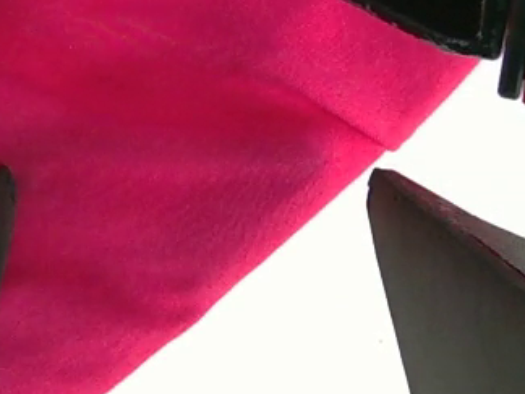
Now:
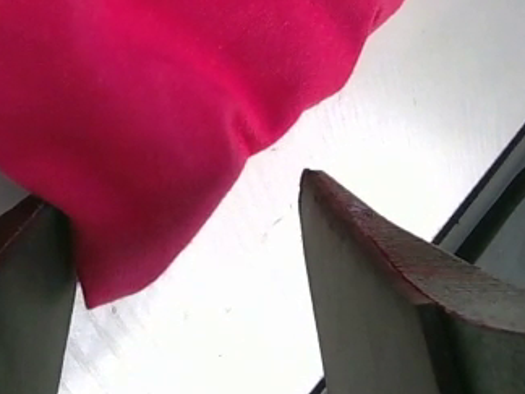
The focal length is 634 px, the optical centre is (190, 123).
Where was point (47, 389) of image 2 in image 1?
on the gripper
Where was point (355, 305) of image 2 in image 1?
on the gripper
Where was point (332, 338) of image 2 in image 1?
on the gripper
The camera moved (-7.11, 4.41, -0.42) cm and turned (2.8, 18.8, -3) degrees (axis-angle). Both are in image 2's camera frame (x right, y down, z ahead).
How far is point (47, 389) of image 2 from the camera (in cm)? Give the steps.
Match in image 1: it moves with the camera, so can't triangulate
Depth by eye ~ 11.3 cm
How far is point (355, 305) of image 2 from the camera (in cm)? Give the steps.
Match in image 1: it moves with the camera, so can't triangulate
Depth by eye ~ 9.4 cm
